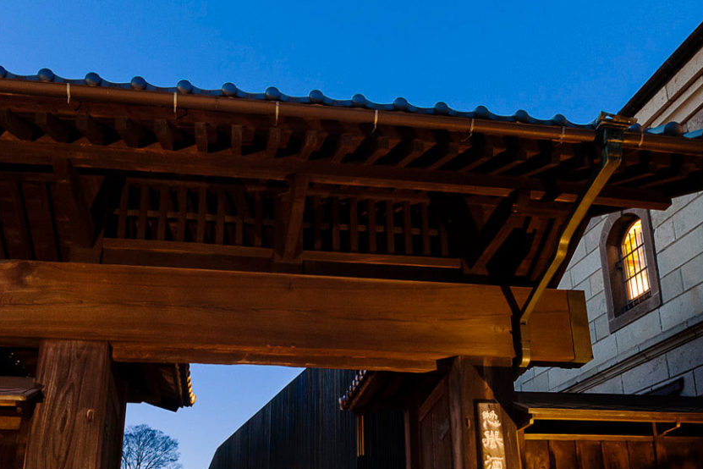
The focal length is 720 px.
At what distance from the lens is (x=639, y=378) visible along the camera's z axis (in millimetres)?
11289

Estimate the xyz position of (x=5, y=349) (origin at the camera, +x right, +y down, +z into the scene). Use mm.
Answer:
(-3018, 1015, 6181)

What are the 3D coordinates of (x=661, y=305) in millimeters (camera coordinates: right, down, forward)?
(4793, 1126, 11062)

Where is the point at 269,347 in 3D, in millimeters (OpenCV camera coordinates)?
(-725, 1012, 6256)

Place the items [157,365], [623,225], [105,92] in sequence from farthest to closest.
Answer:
[623,225]
[157,365]
[105,92]

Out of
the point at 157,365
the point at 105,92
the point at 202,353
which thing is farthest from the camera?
the point at 157,365

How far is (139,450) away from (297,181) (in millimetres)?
59404

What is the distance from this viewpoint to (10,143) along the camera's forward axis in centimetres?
555

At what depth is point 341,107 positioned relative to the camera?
17.5ft

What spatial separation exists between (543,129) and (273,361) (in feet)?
10.3

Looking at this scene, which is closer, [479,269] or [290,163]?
[290,163]

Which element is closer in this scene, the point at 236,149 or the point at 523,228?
the point at 236,149

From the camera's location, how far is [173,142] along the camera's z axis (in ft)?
18.4

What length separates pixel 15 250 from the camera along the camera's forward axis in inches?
248

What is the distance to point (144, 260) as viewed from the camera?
260 inches

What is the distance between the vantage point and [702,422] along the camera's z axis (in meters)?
7.02

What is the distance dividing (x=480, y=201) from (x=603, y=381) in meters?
6.98

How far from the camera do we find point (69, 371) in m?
5.94

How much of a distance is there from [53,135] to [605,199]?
4.59 metres

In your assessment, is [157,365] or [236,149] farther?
[157,365]

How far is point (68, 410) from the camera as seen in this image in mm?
5781

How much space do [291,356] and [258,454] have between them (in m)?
27.7

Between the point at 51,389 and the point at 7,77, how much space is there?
2504mm
